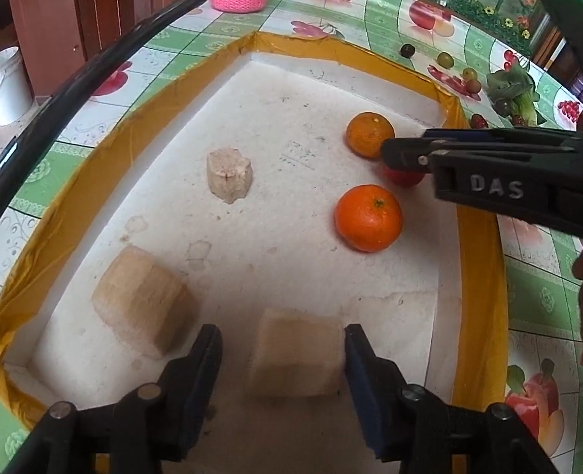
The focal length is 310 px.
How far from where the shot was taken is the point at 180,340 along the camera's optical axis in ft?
0.398

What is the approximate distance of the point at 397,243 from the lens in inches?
6.80

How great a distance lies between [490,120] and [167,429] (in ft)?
1.388

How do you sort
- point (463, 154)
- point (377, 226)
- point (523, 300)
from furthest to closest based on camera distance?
point (523, 300)
point (377, 226)
point (463, 154)

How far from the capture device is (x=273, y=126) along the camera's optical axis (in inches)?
8.02

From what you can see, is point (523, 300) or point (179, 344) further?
point (523, 300)

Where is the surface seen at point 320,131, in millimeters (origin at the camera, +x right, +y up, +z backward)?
(21, 75, -211)

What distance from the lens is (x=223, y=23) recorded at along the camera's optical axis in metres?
0.300

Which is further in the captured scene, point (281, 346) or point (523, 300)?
point (523, 300)

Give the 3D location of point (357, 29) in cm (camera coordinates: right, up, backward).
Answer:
(9.8, 30.0, -37.0)

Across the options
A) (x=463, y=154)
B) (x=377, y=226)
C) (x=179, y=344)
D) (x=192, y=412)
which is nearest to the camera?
(x=192, y=412)

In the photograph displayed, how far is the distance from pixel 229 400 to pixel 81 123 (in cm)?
20.5

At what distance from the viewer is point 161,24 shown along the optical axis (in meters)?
0.269

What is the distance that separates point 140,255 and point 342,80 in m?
0.219

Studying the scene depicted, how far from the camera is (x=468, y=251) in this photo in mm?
148

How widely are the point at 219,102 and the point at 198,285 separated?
139mm

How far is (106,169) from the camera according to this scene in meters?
0.127

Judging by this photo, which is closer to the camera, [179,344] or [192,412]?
[192,412]

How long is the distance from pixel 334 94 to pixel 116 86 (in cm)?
18.1

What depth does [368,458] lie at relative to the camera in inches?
4.23

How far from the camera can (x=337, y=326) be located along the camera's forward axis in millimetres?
111

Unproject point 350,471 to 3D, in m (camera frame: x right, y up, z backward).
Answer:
(0.026, -0.099, -0.103)

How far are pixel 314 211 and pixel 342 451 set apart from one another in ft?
0.405
